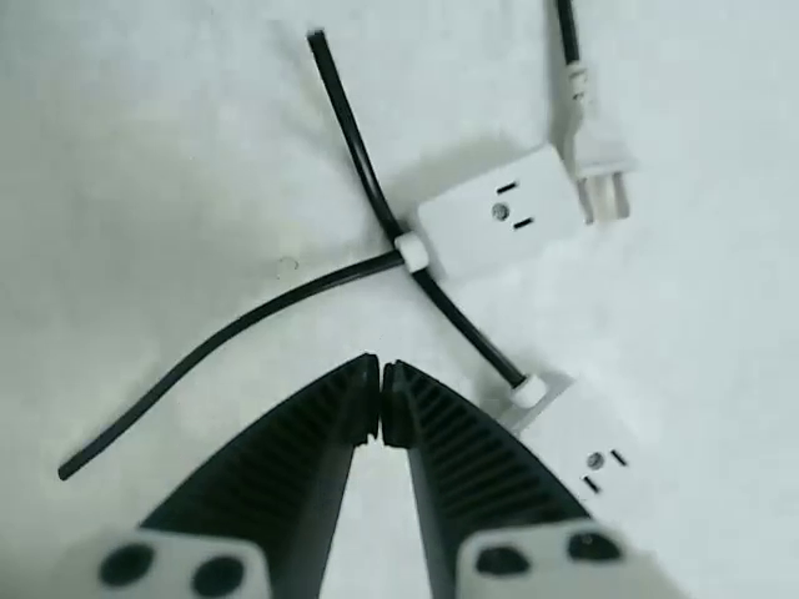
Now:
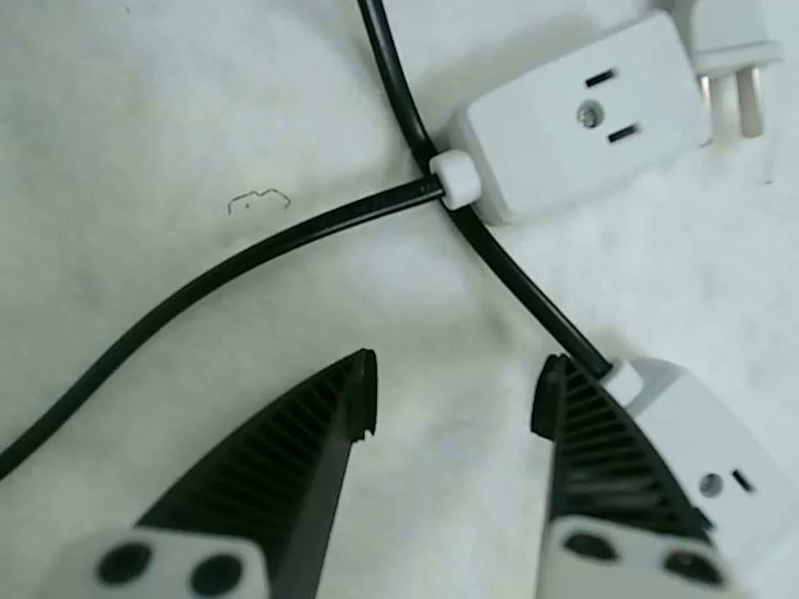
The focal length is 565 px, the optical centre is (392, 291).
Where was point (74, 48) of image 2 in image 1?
[148, 161]
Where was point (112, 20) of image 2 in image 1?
[175, 142]
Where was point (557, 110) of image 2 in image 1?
[478, 208]
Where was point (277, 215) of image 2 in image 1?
[290, 273]
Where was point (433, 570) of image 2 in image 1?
[402, 526]
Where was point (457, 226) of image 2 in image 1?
[417, 281]
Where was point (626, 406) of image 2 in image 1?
[532, 406]
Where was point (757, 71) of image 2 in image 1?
[624, 175]
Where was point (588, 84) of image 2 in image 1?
[499, 191]
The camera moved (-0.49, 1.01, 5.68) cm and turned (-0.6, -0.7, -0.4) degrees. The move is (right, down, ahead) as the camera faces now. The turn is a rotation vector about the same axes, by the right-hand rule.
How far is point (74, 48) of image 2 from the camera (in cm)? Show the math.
Same point in image 1: (148, 161)
Lens distortion: small
With the camera's turn undone = (148, 161) rotated by (0.6, 0.7, 0.4) degrees = (156, 154)
Parallax in y = 154 − 48 = 106 px
Pixels from centre = 154 − 291 = -137 px
Depth = (focal length × move down − pixels from centre × move ahead) / parallax = (565 × 1.01 − (-137) × 5.68) / 106 = (570.65 − (-778.16)) / 106 = 1348.81 / 106 = 12.7 cm
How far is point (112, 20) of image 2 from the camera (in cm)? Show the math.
Same point in image 1: (175, 142)
Lens distortion: small
With the camera's turn undone = (175, 142) rotated by (0.6, 0.7, 0.4) degrees = (183, 135)
Parallax in y = 135 − 20 = 115 px
Pixels from centre = 135 − 291 = -156 px
Depth = (focal length × move down − pixels from centre × move ahead) / parallax = (565 × 1.01 − (-156) × 5.68) / 115 = (570.65 − (-886.08)) / 115 = 1456.73 / 115 = 12.7 cm
